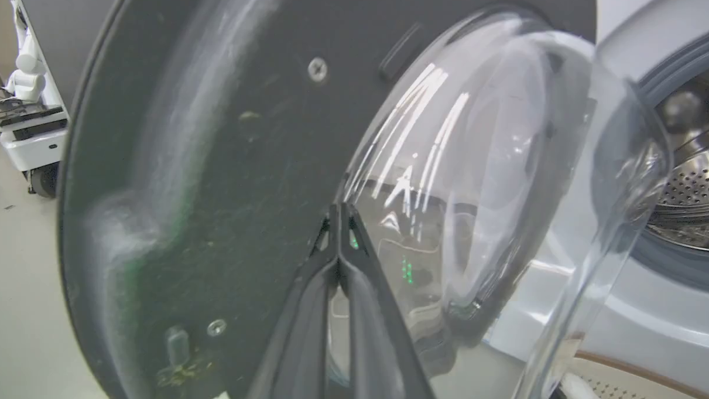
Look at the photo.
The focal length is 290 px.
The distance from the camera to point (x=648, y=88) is 12.4 in.
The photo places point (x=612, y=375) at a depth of 17.2 in.
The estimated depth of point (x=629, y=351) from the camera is 17.0 in.
